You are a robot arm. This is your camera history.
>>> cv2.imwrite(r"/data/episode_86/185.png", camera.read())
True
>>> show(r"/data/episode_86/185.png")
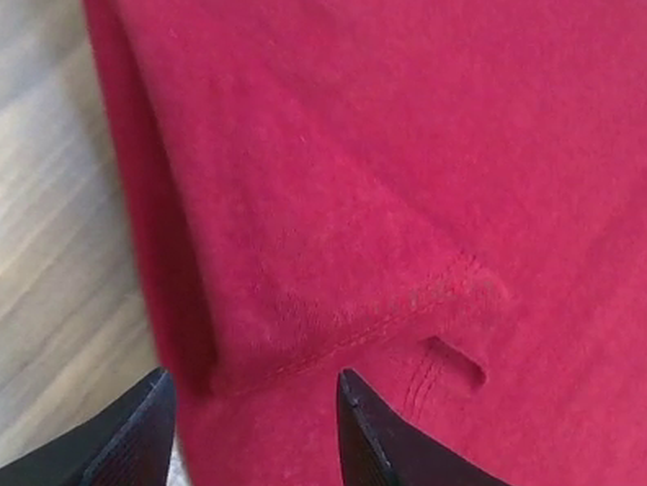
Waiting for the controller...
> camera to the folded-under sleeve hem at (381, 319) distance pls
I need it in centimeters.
17.1
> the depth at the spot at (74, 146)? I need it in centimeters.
16.7
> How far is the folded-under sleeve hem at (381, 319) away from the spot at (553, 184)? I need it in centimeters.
9.6
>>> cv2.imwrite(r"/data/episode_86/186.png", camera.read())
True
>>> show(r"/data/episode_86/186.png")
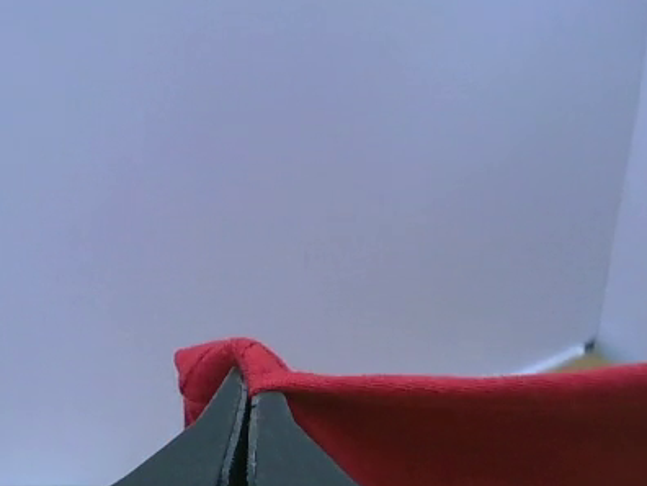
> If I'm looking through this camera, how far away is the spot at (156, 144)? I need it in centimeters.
64.5
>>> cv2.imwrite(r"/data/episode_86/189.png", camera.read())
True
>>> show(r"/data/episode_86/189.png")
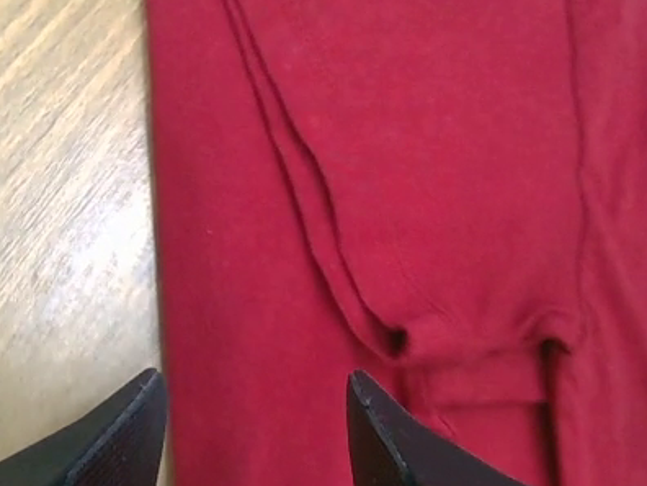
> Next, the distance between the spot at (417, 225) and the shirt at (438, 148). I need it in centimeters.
3.5
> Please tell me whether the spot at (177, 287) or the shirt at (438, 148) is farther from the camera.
shirt at (438, 148)
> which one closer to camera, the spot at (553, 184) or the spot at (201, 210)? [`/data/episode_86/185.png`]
spot at (201, 210)
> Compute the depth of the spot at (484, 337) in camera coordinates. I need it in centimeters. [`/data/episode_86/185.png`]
21.8
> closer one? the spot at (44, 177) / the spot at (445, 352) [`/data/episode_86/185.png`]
spot at (44, 177)
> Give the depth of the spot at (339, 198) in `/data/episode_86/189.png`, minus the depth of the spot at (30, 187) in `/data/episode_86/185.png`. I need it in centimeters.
6.3
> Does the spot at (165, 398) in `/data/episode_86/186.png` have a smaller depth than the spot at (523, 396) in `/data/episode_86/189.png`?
no
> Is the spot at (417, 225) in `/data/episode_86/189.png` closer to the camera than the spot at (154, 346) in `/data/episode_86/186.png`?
yes
